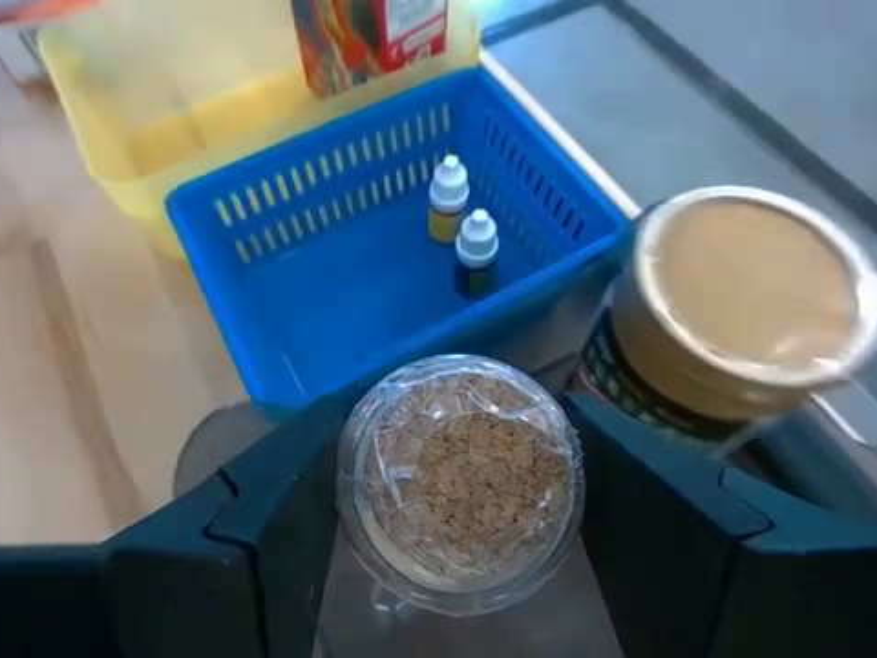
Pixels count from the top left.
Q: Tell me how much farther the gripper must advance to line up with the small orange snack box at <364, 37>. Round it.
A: about 8 inches
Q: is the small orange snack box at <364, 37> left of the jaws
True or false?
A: true
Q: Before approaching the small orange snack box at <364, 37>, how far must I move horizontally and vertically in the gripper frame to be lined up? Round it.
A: left 1 inch, up 3 inches
